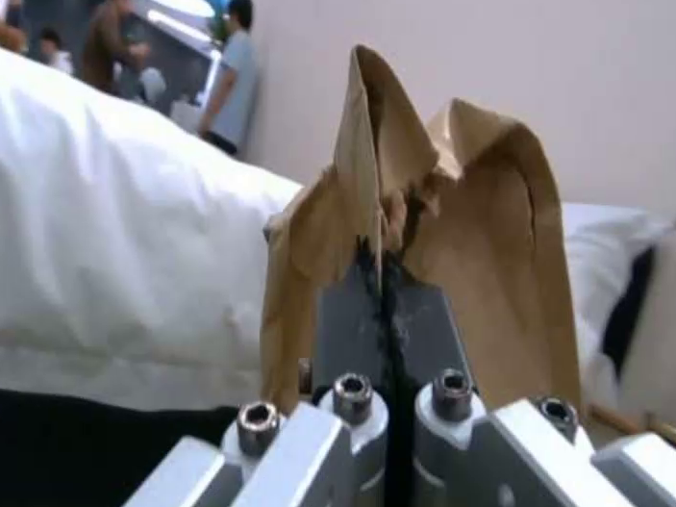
1. Camera distance of the surface at (666, 0)?
(1) 374.6 centimetres
(2) 231.8 centimetres
(3) 605.3 centimetres
(4) 143.5 centimetres
4
2. The surface at (361, 254): more than 30 centimetres from the lens or not?
(1) No
(2) Yes
1
3. is the surface at (228, 265) nearer to camera compared to the surface at (38, 266)
(1) Yes
(2) No
2
